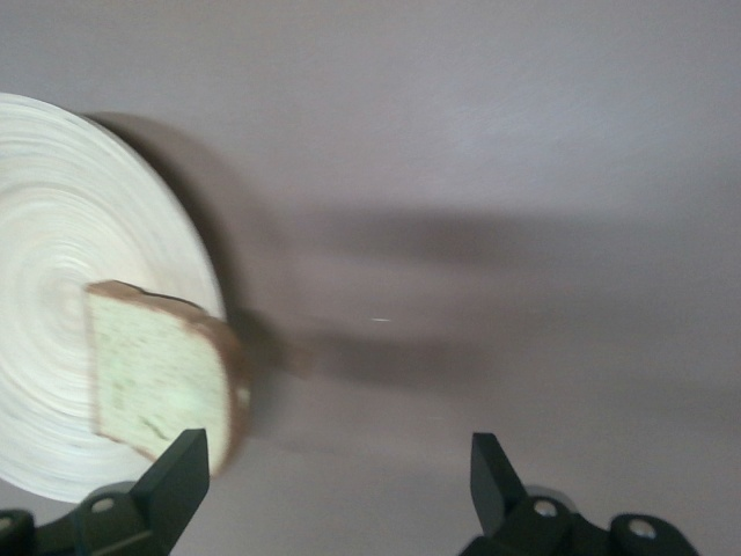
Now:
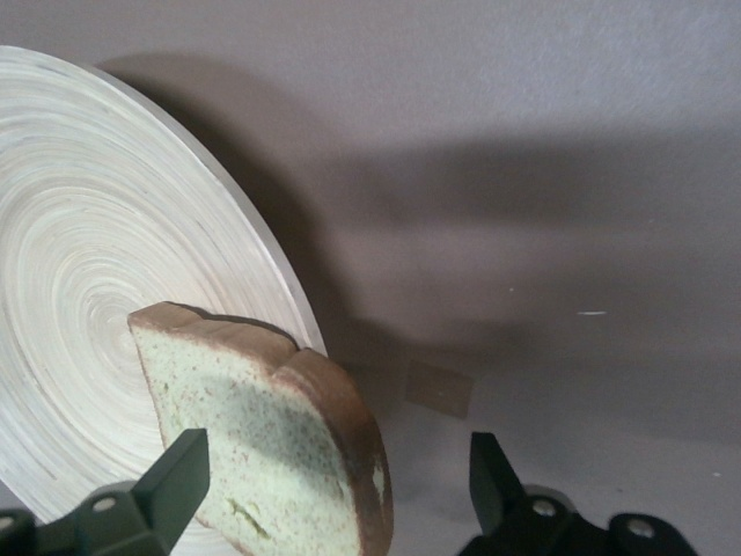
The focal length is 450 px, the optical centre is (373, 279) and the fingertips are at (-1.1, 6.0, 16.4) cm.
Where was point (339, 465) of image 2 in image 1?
[223, 383]
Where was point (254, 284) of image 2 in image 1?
[185, 276]
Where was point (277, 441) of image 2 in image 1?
[185, 371]
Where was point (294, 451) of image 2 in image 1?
[195, 376]
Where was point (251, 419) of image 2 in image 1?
[170, 357]
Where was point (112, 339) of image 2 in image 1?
[59, 303]
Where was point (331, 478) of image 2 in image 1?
[216, 392]
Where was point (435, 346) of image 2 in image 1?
[293, 331]
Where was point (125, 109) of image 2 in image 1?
[118, 154]
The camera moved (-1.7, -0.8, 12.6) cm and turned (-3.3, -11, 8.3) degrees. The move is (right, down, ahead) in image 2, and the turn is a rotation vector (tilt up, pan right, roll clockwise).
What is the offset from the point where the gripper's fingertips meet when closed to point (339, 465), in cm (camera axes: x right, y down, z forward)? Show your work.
Match in image 1: (223, 383)
Lens distortion: small
Without the rotation = (223, 383) rotated by (3.3, 11, -8.3) degrees = (329, 366)
Shift in y = 366 - 465 = -99 px
Pixels from centre = 366 - 279 = 87 px
Depth = (focal length · move down - pixels from centre · move ahead) / shift = (450 · (-0.8) - 87 · 12.6) / (-99) = (-360 - 1096.2) / (-99) = -1456.2 / (-99) = 14.7 cm
Right of the camera = (x - centre x) · depth / focal length = (339 - 373) · 14.7 / 450 = -1.1 cm
Down from the camera = (y - centre y) · depth / focal length = (465 - 279) · 14.7 / 450 = 6.1 cm
Offset = (right, down, depth) - fingertips = (-1.1, 6.1, 14.7) - (-1.1, 6.0, 16.4) = (0.0, 0.1, -1.7) cm
Between the fingers? yes
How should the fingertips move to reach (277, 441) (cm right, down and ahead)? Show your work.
Match in image 1: (185, 371)
Lens distortion: small
Without the rotation = (185, 371) rotated by (3.3, 11, -8.3) degrees = (293, 358)
Shift in y = 358 - 441 = -83 px
Pixels from centre = 358 - 279 = 79 px
Depth = (focal length · move down - pixels from centre · move ahead) / shift = (450 · (-0.8) - 79 · 12.6) / (-83) = (-360 - 995.4) / (-83) = -1355.4 / (-83) = 16.3 cm
Right of the camera = (x - centre x) · depth / focal length = (277 - 373) · 16.3 / 450 = -3.5 cm
Down from the camera = (y - centre y) · depth / focal length = (441 - 279) · 16.3 / 450 = 5.9 cm
Offset = (right, down, depth) - fingertips = (-3.5, 5.9, 16.3) - (-1.1, 6.0, 16.4) = (-2.4, -0.1, -0.1) cm
Between the fingers? maybe
